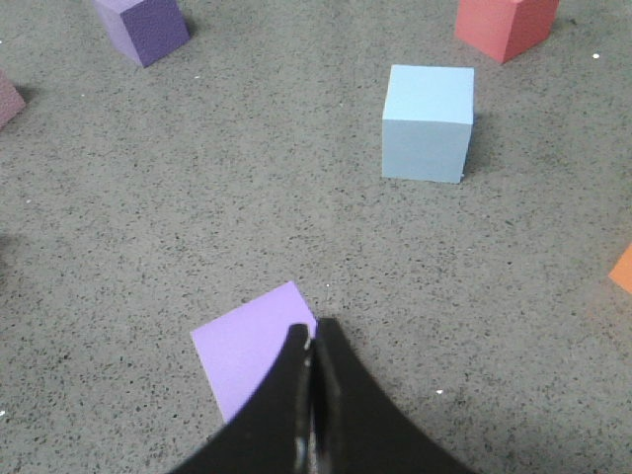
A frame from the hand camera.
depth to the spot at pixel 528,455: 26.2 cm
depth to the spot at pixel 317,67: 47.2 cm
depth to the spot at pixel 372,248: 34.6 cm
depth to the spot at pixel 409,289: 32.5 cm
